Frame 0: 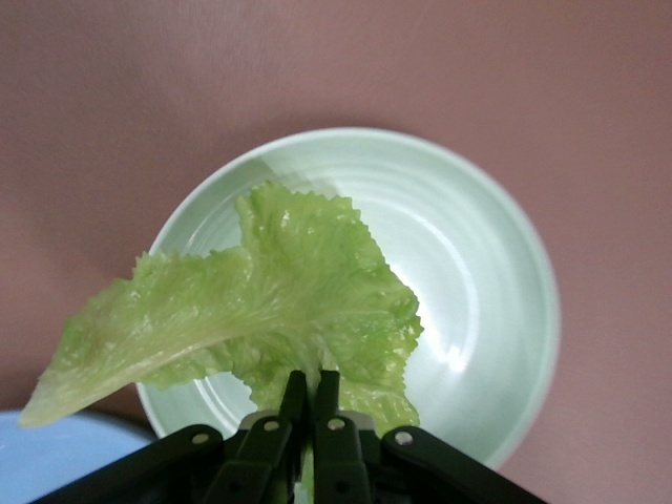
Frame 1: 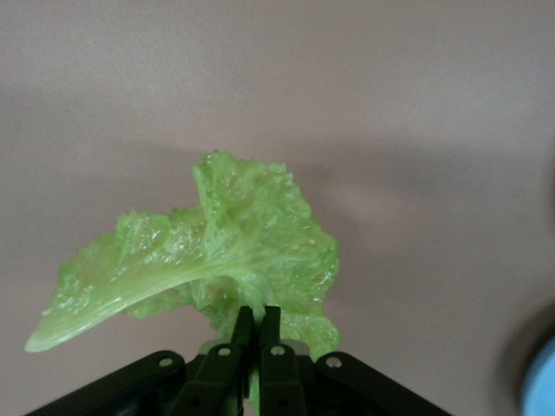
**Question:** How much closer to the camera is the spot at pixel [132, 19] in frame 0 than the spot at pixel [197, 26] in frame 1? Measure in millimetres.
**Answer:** 44 mm

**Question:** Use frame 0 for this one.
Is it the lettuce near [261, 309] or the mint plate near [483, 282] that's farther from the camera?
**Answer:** The mint plate

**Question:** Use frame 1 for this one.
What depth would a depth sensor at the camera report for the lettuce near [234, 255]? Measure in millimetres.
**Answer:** 159 mm

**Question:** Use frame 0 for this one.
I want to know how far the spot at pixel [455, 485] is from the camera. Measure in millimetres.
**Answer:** 92 mm

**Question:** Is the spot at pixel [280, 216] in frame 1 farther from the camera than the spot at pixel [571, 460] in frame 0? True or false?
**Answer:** False

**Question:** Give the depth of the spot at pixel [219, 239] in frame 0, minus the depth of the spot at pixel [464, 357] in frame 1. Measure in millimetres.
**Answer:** -114 mm

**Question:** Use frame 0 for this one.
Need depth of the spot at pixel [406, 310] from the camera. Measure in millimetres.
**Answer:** 177 mm

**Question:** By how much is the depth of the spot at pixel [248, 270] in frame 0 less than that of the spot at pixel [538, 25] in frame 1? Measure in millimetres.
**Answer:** 62 mm

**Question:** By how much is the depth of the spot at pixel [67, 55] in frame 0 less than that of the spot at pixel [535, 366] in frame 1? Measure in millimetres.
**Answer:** 107 mm

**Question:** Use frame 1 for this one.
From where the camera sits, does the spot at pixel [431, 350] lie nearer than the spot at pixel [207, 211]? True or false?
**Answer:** False

